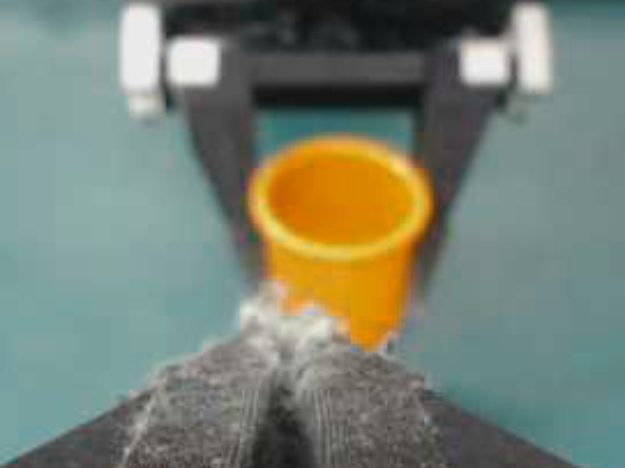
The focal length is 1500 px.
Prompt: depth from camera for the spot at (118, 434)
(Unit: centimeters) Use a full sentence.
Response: The spot at (118, 434) has a depth from the camera of 12.0cm.

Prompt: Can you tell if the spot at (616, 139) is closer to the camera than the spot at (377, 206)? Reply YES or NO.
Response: NO

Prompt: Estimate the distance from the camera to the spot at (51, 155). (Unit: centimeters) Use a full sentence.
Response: In camera coordinates, the spot at (51, 155) has a depth of 59.9cm.

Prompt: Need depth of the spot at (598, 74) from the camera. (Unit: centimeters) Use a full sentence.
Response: The estimated depth of the spot at (598, 74) from the camera is 65.2cm.

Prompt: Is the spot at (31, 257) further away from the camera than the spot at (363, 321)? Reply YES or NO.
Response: YES

